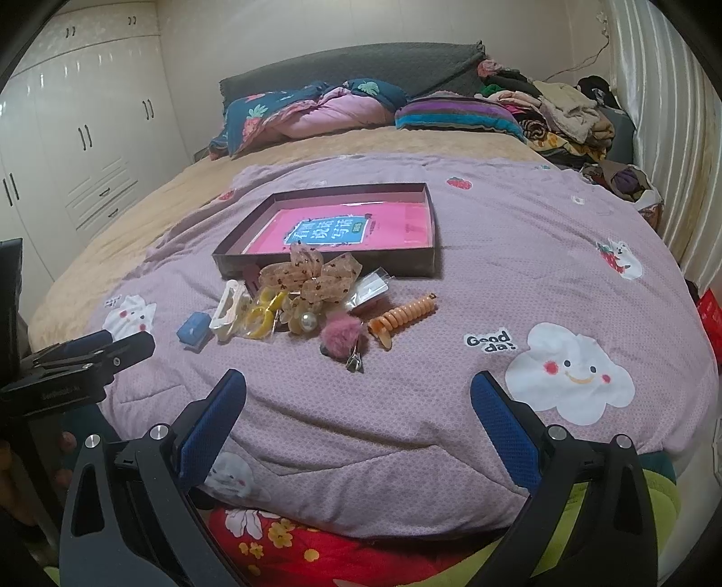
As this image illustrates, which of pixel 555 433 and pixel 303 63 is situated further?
pixel 303 63

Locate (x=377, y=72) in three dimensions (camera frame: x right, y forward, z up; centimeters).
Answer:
(13.6, 155.4, 165.4)

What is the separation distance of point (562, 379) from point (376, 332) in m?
0.185

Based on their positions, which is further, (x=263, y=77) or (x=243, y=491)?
(x=263, y=77)

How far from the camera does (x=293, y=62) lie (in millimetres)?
1559

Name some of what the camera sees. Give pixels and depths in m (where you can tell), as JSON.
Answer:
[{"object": "shallow dark box", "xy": [424, 265], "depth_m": 0.310}, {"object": "pink pom-pom", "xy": [343, 334], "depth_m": 0.241}, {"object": "small blue box", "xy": [192, 328], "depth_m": 0.276}, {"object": "orange spiral hair tie", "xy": [401, 313]}, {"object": "clear bag", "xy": [261, 313]}, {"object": "beige dotted bow", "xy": [311, 273], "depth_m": 0.274}]

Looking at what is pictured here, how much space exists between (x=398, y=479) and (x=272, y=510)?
6.05 inches

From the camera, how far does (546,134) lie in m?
1.168

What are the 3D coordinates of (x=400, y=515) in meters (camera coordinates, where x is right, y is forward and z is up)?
(0.036, 0.180, -0.186)

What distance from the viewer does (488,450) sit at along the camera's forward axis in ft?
0.574

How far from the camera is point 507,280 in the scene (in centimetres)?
29.3

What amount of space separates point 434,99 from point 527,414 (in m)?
1.421

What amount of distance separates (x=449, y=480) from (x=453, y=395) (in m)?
0.072

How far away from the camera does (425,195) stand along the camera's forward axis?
46.4 cm

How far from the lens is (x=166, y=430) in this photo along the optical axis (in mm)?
62

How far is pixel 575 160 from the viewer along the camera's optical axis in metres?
1.165

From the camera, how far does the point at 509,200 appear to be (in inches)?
17.66

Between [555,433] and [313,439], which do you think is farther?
[313,439]
